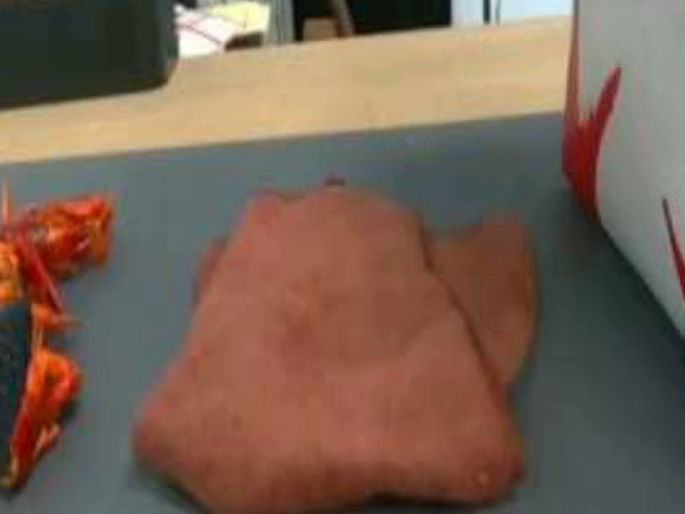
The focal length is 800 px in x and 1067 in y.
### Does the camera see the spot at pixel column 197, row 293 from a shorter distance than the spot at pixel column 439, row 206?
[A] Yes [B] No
[A]

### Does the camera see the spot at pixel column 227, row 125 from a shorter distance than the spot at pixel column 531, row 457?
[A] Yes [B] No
[B]

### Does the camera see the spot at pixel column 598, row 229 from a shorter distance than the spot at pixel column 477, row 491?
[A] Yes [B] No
[B]

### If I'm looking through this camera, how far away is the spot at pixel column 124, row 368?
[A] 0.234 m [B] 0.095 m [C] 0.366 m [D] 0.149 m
[C]

